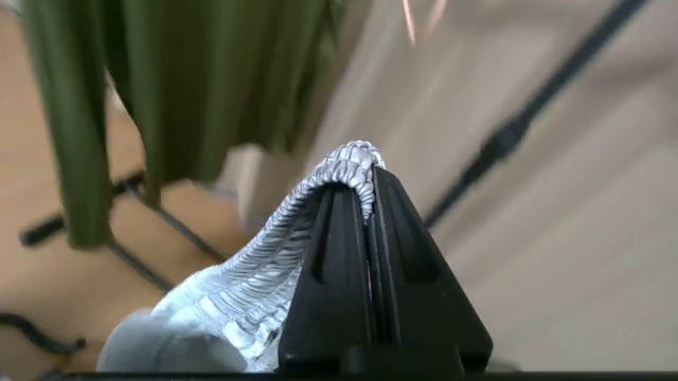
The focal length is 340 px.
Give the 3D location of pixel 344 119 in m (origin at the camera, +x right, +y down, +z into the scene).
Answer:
(0.012, -0.171, 0.780)

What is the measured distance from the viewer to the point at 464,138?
2.199 feet

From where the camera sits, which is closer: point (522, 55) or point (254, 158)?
point (522, 55)

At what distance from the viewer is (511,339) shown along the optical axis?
95.1 cm

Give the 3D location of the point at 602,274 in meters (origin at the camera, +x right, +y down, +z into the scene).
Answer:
(0.550, 0.168, 0.714)

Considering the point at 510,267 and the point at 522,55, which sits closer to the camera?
the point at 522,55

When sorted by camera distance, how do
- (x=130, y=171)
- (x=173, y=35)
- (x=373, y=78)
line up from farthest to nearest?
(x=130, y=171) → (x=373, y=78) → (x=173, y=35)

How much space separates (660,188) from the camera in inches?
22.71

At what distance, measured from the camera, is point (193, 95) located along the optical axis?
0.601 metres

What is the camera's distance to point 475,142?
0.666 metres

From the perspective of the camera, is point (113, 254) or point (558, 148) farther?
point (113, 254)

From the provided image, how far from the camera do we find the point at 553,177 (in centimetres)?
64.5

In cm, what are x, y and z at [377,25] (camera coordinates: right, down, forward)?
(7.0, -31.1, 62.8)

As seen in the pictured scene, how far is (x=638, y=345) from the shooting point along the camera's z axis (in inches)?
31.05

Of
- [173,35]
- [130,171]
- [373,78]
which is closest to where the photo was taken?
[173,35]

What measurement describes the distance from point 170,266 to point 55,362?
0.956 feet

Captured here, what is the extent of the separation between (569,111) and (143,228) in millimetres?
1012

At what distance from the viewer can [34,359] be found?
0.708 m

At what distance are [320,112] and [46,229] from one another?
756 mm

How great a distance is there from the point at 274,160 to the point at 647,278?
862mm

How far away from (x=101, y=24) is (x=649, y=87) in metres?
0.796

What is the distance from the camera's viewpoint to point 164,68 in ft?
1.723

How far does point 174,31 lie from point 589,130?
68.4cm
